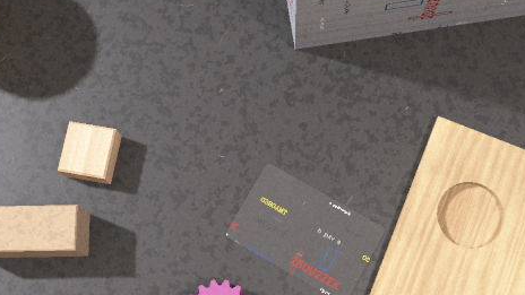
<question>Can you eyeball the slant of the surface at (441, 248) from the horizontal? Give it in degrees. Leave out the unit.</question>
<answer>0</answer>
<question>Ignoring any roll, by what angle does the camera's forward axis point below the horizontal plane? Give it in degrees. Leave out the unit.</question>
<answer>77</answer>
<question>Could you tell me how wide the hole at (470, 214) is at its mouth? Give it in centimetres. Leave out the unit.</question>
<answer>4.1</answer>
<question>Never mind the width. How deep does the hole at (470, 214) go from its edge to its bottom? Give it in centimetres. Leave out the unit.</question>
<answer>0.7</answer>
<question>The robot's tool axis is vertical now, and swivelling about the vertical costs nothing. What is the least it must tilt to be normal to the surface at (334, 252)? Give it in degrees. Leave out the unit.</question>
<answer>0</answer>
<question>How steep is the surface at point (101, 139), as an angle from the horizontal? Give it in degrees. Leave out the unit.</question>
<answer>0</answer>
